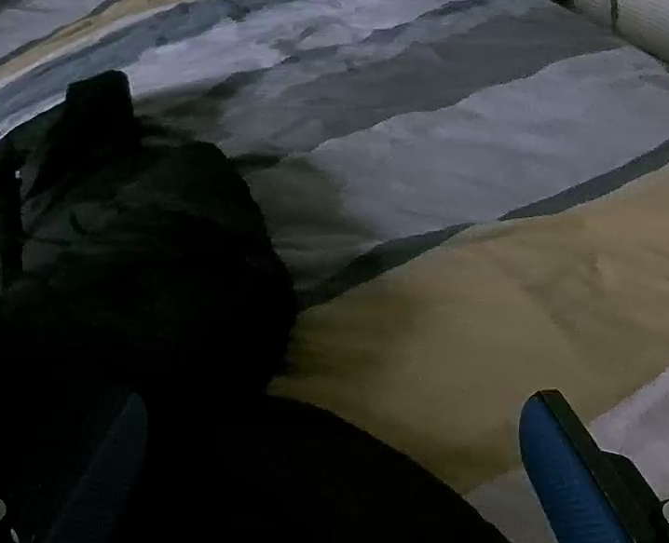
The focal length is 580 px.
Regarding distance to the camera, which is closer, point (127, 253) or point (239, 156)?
point (127, 253)

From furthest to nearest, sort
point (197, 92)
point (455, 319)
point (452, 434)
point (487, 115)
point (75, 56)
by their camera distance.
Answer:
point (75, 56) → point (197, 92) → point (487, 115) → point (455, 319) → point (452, 434)

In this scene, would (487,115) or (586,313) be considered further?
(487,115)

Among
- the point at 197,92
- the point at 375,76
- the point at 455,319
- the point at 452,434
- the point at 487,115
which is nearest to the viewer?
the point at 452,434

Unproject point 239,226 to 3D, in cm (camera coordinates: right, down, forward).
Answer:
(-6.6, -3.1, 39.6)

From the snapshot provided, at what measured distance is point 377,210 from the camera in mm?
455

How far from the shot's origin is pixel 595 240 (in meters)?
0.376

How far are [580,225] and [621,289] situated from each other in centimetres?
6.7

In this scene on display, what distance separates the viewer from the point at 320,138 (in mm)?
559

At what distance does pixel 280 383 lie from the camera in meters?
0.359

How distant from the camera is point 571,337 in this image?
32.5cm

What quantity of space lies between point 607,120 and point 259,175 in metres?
0.333

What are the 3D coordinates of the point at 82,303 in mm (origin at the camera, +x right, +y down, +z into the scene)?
(-157, 21, 334)

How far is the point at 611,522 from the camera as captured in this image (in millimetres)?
73

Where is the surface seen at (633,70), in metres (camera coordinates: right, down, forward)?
(0.325, -0.214, 0.534)

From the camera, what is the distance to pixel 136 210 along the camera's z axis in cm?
41.2

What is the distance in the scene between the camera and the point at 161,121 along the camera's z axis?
0.704m

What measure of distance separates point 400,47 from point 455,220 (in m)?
0.344

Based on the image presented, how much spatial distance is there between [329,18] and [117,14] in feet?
2.370

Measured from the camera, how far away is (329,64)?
685 millimetres

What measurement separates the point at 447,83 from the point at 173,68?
47.8cm

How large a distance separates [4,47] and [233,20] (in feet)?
2.704
